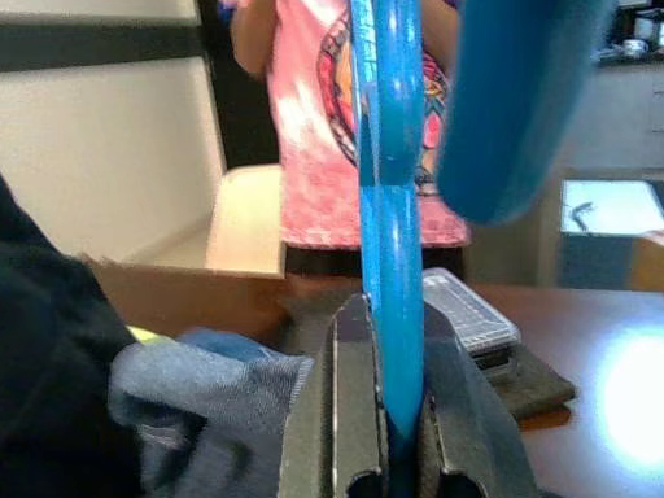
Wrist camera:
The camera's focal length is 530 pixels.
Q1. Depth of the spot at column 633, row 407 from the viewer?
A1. 0.443 meters

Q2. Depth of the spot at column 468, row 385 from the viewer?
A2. 0.078 meters

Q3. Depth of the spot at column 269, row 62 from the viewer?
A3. 0.919 meters

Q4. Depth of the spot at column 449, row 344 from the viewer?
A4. 0.086 meters

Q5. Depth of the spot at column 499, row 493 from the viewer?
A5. 0.064 meters

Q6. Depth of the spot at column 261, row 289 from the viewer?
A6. 0.775 meters

